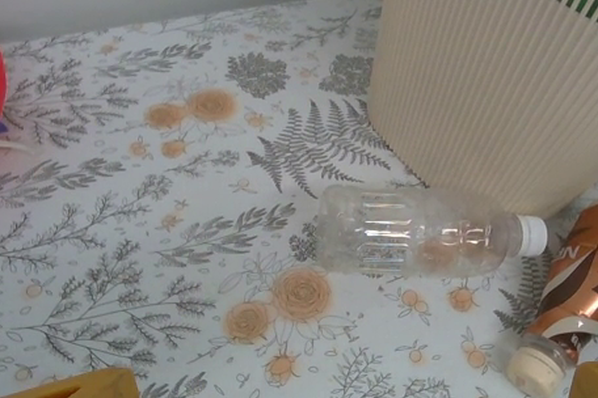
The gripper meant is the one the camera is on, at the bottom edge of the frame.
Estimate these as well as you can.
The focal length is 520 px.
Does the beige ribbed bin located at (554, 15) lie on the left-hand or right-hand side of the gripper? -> right
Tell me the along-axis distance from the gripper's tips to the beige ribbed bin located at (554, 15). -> 21.5 centimetres
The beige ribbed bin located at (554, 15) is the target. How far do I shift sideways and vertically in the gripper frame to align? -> right by 10.6 centimetres, up by 4.4 centimetres
